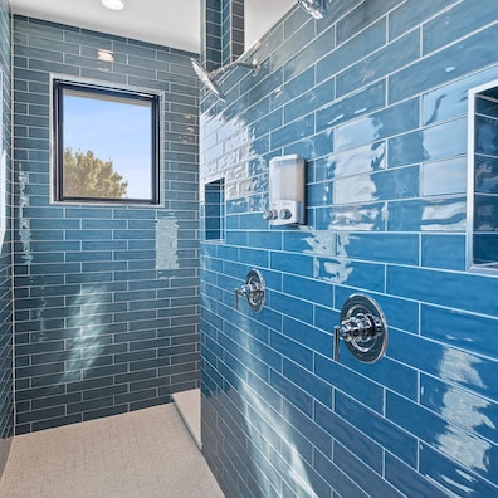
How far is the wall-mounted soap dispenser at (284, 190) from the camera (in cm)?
124.1
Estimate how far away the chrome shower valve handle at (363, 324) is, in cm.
97.6
